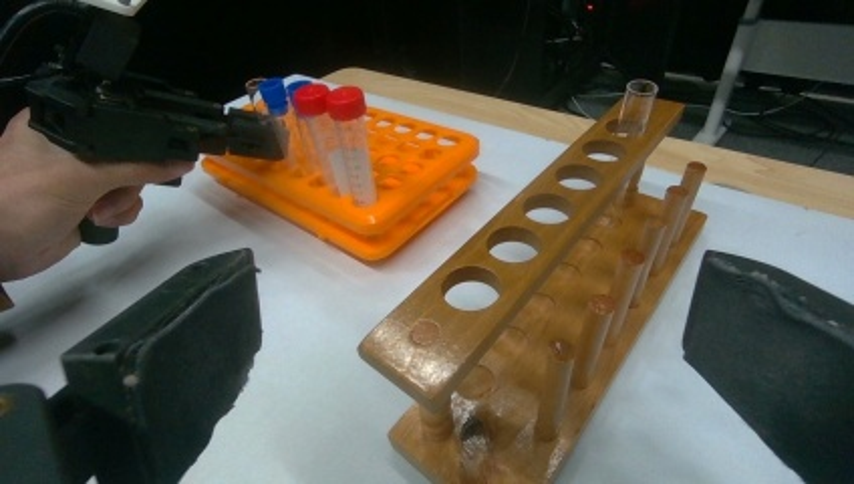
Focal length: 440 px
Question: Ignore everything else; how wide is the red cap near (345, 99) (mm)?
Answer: 20

